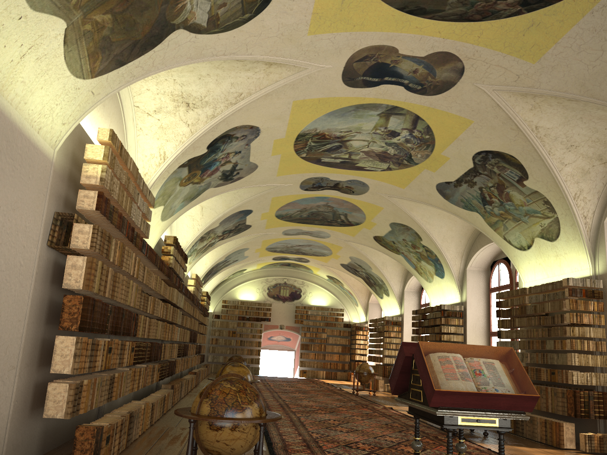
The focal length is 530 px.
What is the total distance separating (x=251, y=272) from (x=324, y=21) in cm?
2910

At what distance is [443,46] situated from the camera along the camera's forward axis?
982 centimetres

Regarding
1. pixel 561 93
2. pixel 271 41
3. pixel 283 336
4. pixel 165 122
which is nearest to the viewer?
pixel 271 41

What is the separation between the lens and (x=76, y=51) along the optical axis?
635cm

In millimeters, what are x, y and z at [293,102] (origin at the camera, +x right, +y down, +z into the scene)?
(-232, -3044, 11775)

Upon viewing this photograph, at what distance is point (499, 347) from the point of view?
6.67m

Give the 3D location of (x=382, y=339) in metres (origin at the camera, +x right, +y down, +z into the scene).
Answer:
(4.17, 5.37, 27.87)

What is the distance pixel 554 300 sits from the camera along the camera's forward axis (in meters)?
13.2

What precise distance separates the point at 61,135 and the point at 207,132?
15.4 ft

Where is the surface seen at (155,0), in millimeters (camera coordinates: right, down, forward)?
(-1899, -3054, 6749)

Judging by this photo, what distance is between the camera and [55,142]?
276 inches

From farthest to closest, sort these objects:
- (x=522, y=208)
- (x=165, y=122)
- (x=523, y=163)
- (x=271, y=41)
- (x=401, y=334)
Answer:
1. (x=401, y=334)
2. (x=522, y=208)
3. (x=523, y=163)
4. (x=165, y=122)
5. (x=271, y=41)

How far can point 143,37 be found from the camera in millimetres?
7214

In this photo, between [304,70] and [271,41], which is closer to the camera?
[271,41]

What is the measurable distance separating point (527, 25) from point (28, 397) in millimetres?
9604

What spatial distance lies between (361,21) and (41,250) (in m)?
6.32

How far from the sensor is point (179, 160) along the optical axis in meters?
11.9

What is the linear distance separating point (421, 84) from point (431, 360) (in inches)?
272

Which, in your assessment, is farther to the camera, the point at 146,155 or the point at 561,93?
the point at 146,155

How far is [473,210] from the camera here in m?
16.2

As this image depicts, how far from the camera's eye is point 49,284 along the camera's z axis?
24.7 ft

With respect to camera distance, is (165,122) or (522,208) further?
(522,208)

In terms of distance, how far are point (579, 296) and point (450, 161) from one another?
15.5 ft
